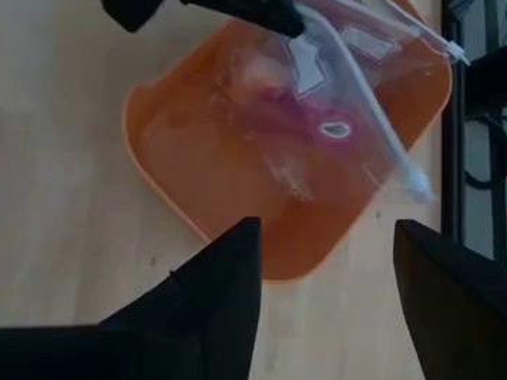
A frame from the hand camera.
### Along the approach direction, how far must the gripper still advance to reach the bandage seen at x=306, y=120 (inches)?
10.6

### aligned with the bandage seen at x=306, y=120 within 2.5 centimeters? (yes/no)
no

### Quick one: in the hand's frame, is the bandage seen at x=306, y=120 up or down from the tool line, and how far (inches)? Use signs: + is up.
-2.0

